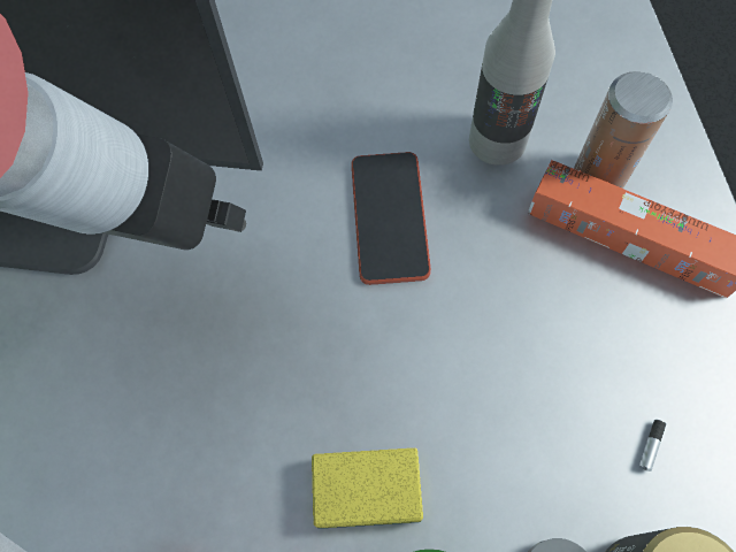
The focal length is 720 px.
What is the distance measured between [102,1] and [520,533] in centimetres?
50.6

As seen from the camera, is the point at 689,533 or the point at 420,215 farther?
the point at 420,215

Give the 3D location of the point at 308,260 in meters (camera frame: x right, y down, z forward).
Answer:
(-0.058, -0.015, 0.695)

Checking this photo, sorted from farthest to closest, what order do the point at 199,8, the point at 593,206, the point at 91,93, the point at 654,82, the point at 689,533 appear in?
1. the point at 593,206
2. the point at 654,82
3. the point at 91,93
4. the point at 689,533
5. the point at 199,8

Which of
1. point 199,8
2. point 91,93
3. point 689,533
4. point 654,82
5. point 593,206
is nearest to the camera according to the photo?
point 199,8

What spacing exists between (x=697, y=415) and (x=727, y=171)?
1.317 meters

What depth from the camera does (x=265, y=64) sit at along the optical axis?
0.790 meters

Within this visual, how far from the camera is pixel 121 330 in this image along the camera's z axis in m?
0.672

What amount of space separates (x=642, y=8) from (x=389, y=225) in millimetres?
399

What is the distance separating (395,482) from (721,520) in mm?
273

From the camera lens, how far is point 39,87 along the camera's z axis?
35.6cm

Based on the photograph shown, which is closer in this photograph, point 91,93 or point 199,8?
point 199,8

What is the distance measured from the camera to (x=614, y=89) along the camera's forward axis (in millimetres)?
603

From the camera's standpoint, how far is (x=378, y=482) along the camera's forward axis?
1.928 feet

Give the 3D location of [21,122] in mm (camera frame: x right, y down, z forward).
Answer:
(-157, -69, 323)

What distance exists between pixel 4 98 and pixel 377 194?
437mm

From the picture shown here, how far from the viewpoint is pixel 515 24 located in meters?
0.574

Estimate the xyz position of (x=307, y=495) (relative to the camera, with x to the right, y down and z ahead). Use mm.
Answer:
(-51, 187, 609)

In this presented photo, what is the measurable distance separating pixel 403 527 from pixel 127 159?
1.232 feet

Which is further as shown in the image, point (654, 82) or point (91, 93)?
point (654, 82)

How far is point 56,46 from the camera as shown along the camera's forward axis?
50.1 cm

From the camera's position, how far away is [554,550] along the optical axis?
569mm

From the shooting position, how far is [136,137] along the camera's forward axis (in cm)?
42.3
